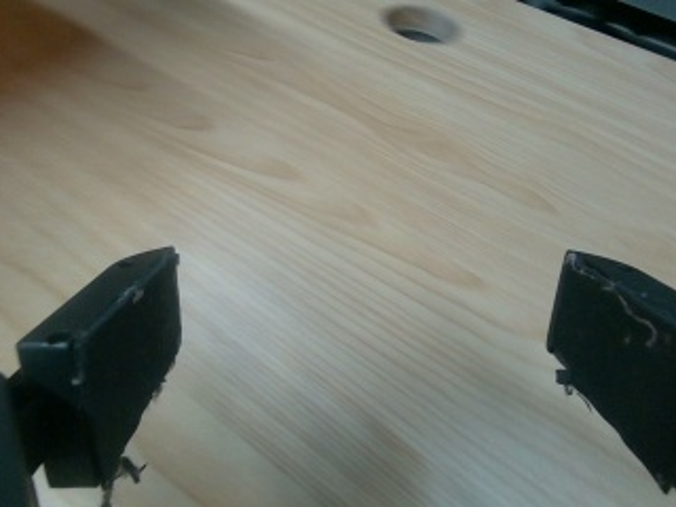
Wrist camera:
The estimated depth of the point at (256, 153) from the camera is 0.199 meters.
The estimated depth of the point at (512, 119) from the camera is 0.240 meters.
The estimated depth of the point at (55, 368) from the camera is 0.061 meters.
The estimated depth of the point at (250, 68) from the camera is 0.237 meters.
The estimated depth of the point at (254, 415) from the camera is 0.132 meters.
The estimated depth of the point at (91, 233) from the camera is 0.161 meters.
